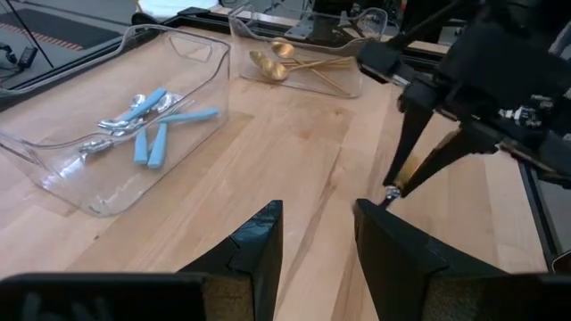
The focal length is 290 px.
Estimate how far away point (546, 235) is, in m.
0.318
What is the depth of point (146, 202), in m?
0.324
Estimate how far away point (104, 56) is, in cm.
56.4
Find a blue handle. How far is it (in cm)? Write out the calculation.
Pixel: (152, 101)
Edges: (125, 121), (164, 90)
Size in the image = sqrt((164 - 125)^2 + (121 - 90)^2) = 50 px
Real size ≈ 7.9 cm
Distance from the camera = focal length * real size / size in the image = 290 * 7.9 / 50 = 45.8 cm
